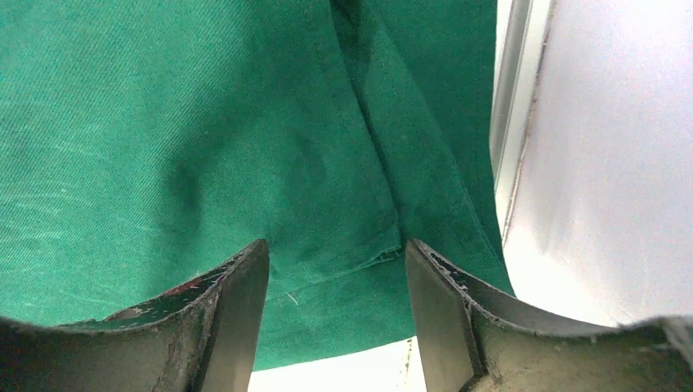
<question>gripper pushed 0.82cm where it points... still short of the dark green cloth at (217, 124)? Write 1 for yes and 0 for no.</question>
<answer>1</answer>
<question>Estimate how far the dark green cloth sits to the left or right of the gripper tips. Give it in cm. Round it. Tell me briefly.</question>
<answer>Looks like 4cm to the left.</answer>
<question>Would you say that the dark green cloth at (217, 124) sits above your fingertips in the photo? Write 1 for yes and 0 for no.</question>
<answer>1.</answer>
